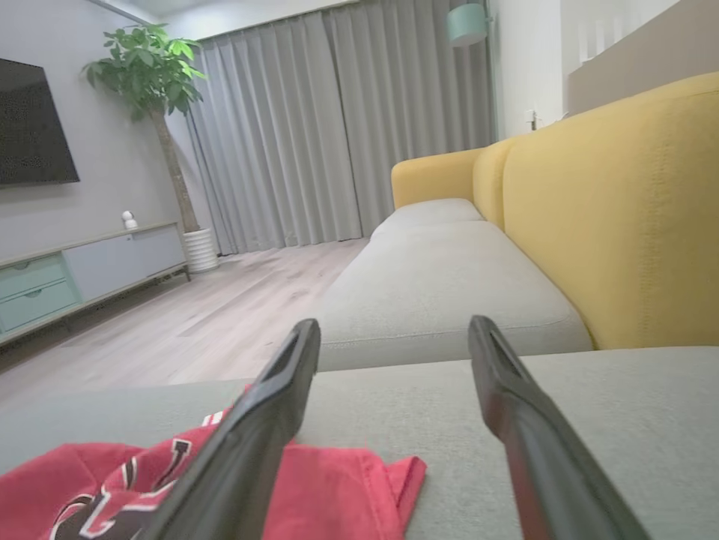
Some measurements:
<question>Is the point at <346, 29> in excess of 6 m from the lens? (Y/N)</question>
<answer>N</answer>
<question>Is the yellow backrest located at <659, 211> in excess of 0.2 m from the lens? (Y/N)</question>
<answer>Y</answer>
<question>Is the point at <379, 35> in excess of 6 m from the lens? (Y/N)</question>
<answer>N</answer>
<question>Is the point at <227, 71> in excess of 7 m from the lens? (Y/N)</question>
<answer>N</answer>
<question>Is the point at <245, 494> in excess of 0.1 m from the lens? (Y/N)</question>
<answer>N</answer>
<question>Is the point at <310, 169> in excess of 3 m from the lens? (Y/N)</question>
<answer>Y</answer>
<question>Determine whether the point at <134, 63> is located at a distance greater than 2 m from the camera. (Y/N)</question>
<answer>Y</answer>
